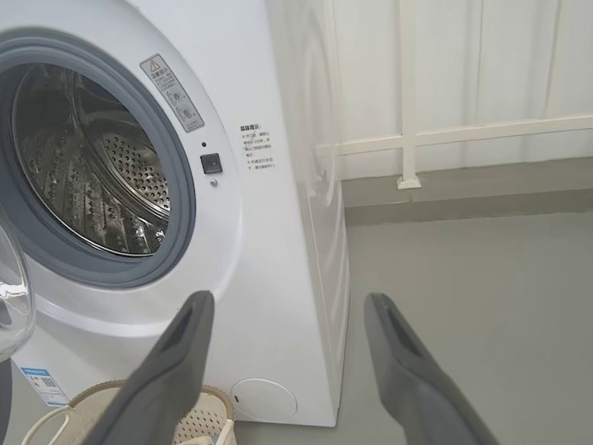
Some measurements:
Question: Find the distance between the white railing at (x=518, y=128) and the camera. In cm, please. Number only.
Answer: 121.7

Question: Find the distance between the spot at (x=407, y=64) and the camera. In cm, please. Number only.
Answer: 117.9

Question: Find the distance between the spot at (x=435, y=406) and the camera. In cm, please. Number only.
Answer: 6.9

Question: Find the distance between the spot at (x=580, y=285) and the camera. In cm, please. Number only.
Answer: 85.9

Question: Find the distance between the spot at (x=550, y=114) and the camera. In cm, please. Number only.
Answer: 118.8

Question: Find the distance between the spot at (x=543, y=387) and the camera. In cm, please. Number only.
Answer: 63.2

